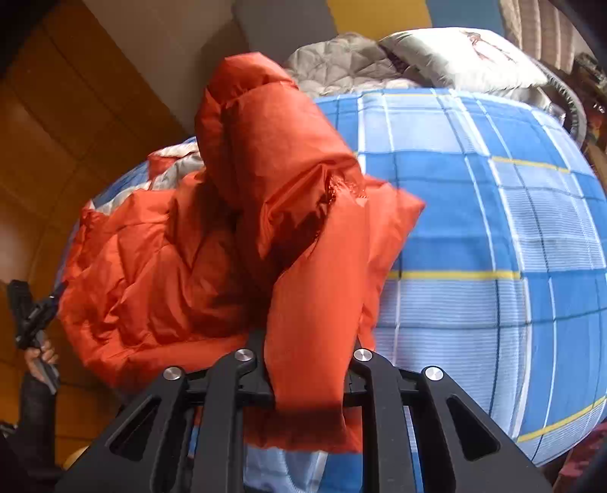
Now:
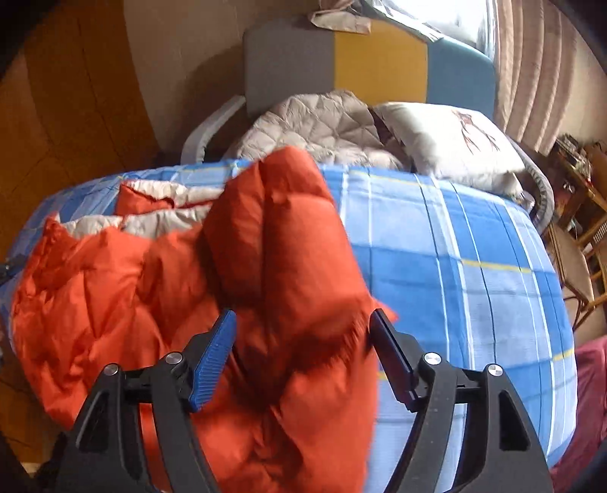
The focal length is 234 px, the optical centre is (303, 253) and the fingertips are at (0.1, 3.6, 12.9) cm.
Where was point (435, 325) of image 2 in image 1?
[472, 219]
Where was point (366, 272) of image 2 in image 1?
[392, 176]
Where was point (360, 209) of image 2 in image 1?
[379, 123]
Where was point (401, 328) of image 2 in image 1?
[435, 223]
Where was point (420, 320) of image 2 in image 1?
[455, 213]
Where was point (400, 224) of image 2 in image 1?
[420, 130]
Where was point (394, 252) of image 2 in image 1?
[418, 153]
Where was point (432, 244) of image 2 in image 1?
[457, 144]
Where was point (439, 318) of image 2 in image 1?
[476, 212]
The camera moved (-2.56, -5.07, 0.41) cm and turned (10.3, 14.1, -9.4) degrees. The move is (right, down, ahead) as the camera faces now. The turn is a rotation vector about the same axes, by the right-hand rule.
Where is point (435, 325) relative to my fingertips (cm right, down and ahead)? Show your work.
Match in image 1: (472, 219)
Lens distortion: too large to triangulate
Depth by eye ~ 21.3 cm
Right of the camera ~ 14.1 cm
Down from the camera ~ 7.8 cm
Offset = (right, down, depth) - fingertips = (14.1, 7.8, 21.3) - (0.1, 3.6, 12.9) = (14.0, 4.2, 8.4) cm
Is that point where the fingertips would close? no
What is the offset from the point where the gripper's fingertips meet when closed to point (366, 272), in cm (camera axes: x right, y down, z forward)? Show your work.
Match in image 1: (392, 176)
Lens distortion: too large to triangulate
Depth by eye ~ 25.3 cm
Right of the camera ~ 7.1 cm
Down from the camera ~ 2.2 cm
Offset = (right, down, depth) - fingertips = (7.1, 2.2, 25.3) - (0.1, 3.6, 12.9) = (7.0, -1.4, 12.4) cm
Is that point where the fingertips would close? no
